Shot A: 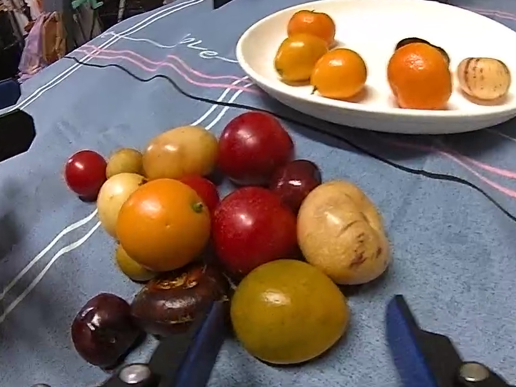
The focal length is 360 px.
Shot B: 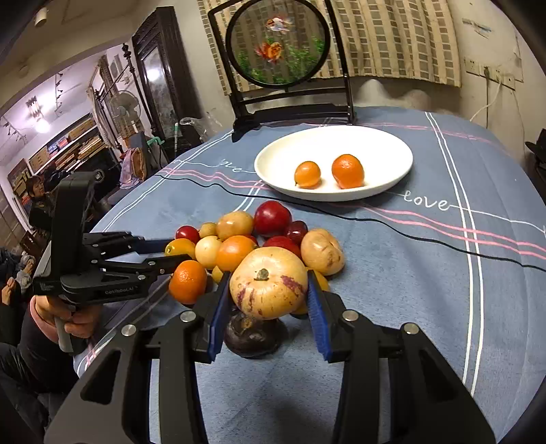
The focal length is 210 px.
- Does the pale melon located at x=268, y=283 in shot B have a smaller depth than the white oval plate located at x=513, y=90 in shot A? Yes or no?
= Yes.
